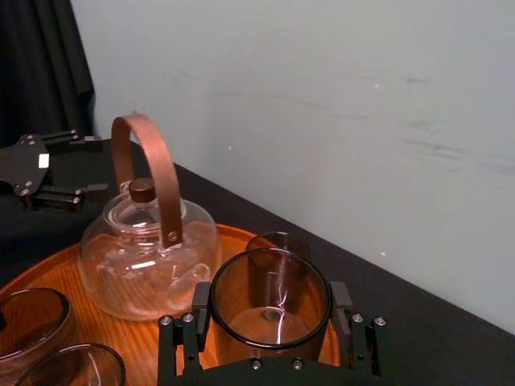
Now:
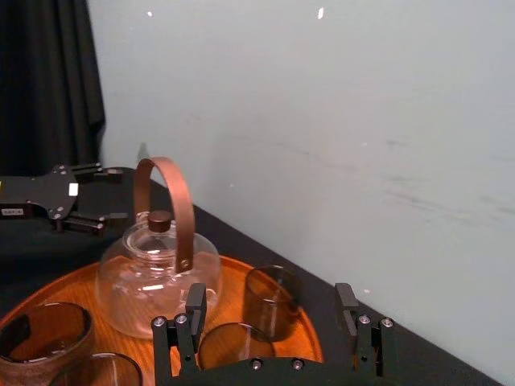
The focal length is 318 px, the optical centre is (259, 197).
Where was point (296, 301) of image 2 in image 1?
[303, 271]
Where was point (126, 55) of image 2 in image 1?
[104, 11]
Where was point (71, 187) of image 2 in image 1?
[41, 159]
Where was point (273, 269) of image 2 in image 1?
[277, 236]
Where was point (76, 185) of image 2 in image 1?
[46, 156]
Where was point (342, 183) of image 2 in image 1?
[351, 135]
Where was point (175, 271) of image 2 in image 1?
[163, 245]
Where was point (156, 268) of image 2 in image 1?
[145, 242]
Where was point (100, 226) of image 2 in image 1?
[76, 200]
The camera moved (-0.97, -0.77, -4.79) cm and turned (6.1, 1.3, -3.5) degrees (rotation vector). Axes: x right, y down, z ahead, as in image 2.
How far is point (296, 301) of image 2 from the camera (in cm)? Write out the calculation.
Same point in image 1: (303, 271)
Lens distortion: small
With the camera's turn undone = (303, 271) rotated by (-6.1, -1.3, 3.5) degrees = (291, 310)
Parallax in y = 310 - 301 = 9 px, too small to triangulate
Estimated depth ≈ 34.6 cm
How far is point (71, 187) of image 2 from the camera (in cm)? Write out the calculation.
Same point in image 1: (41, 159)
Lens distortion: small
With the camera's turn undone = (41, 159) rotated by (-6.1, -1.3, 3.5) degrees = (34, 179)
Parallax in x = 34 - 71 = -37 px
Pixels from centre = 34 - 259 = -225 px
Depth = (focal length · move right - pixels from centre · move ahead) / parallax = (318 · (-0.97) - (-225) · (-4.79)) / (-37) = (-308.46 - 1077.75) / (-37) = -1386.21 / (-37) = 37.5 cm
